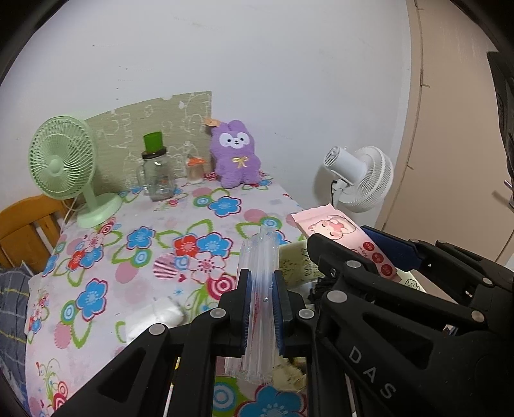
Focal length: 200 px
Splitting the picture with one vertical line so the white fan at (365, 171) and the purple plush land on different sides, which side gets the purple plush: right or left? left
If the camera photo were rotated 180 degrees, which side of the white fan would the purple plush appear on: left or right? right
